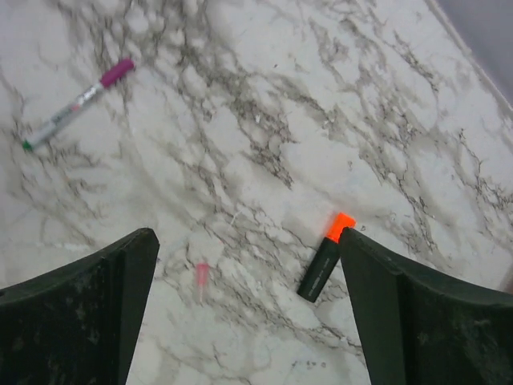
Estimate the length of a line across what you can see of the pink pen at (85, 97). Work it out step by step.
Physical span ~ 14.3 cm
Edge pixels: (25, 148), (131, 60)
Apparent span = sqrt((131 - 25)**2 + (148 - 60)**2) = 138 px
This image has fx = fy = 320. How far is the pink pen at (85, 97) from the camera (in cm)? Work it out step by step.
Distance = focal length * physical span / apparent span = 320 * 14.3 / 138 = 33.2 cm
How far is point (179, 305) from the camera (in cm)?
33.7
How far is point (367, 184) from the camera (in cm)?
39.5
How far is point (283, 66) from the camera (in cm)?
38.6
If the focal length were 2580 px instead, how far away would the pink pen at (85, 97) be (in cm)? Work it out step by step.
Distance = focal length * physical span / apparent span = 2580 * 14.3 / 138 = 267.3 cm
